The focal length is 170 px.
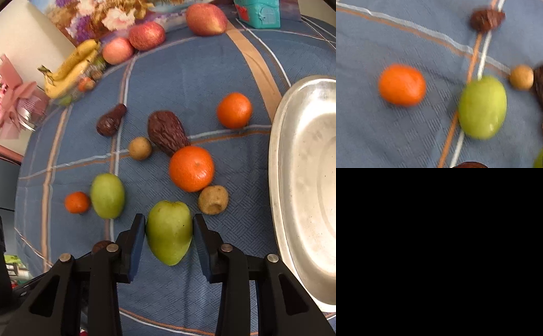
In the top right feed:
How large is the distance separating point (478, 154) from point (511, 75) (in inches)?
3.69

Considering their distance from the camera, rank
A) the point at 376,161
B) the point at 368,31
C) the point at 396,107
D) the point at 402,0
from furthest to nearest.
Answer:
the point at 402,0 → the point at 368,31 → the point at 396,107 → the point at 376,161

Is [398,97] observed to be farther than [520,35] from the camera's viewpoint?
No

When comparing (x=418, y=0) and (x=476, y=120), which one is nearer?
(x=476, y=120)

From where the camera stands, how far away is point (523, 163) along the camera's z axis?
0.142 metres

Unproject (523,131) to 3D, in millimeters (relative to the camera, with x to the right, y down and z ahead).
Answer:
(87, 46, 155)

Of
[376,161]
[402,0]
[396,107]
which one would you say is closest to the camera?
[376,161]

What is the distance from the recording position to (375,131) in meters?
0.130

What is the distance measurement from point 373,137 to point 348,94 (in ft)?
0.148

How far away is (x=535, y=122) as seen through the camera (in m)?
0.163

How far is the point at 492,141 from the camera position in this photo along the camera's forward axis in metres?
0.145

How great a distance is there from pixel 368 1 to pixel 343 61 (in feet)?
0.282

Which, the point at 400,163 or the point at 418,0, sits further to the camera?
the point at 418,0

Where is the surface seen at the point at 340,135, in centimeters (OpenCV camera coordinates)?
(-8.5, 3.7, 12.3)

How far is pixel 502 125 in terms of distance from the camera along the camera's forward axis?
0.502 ft

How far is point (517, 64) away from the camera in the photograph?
186 millimetres

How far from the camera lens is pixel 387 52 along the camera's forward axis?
15.9cm

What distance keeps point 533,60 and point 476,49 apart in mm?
81

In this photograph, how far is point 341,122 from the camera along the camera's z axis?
5.00 inches

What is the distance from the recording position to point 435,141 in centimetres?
13.6

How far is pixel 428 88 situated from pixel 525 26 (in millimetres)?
169

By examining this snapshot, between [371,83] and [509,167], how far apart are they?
151mm

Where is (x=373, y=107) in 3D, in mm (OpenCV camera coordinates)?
(-56, 17, 137)
